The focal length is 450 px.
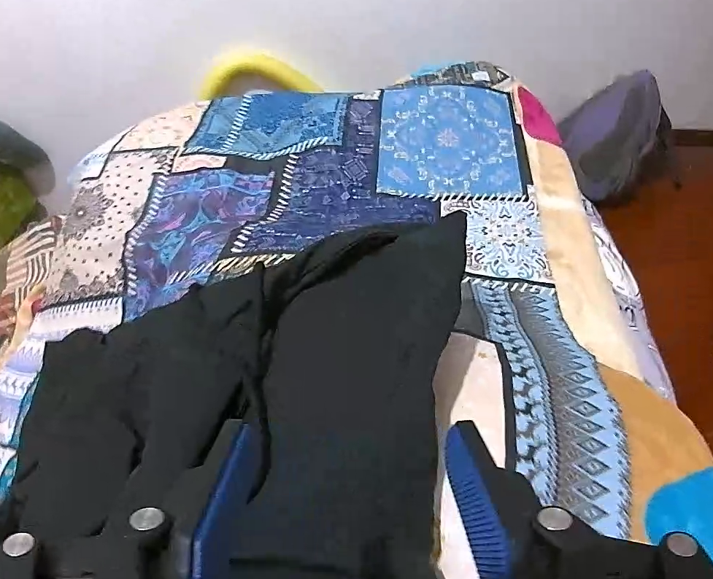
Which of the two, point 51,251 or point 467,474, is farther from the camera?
point 51,251

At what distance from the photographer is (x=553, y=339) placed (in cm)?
34.0

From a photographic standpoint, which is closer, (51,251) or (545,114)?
(545,114)

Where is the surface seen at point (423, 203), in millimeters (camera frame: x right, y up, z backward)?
(82, 107, -542)

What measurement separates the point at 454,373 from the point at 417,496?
8.8 cm

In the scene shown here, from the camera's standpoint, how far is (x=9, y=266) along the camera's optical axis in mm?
904

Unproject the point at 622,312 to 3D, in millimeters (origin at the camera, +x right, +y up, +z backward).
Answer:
(333, -23, -492)

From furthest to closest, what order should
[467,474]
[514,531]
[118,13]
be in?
[118,13], [467,474], [514,531]

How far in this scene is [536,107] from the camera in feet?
2.07

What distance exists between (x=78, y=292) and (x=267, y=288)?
1.238 feet

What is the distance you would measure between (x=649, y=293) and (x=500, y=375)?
95.7 centimetres

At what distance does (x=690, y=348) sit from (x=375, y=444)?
0.98 meters

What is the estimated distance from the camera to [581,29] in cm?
113.8

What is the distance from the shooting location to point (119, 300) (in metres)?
0.52

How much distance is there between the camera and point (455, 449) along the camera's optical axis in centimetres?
10.7

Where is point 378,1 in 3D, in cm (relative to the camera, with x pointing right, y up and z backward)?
(6.8, 84.5, -112.1)

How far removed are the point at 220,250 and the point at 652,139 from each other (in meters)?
1.26

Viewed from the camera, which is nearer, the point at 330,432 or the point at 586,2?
the point at 330,432

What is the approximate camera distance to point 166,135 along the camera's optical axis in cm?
64.5

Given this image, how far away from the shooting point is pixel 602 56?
3.935ft

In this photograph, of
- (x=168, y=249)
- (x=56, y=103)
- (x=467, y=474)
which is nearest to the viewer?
(x=467, y=474)

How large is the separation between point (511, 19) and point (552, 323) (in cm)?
119.3

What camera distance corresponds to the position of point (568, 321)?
40.3cm
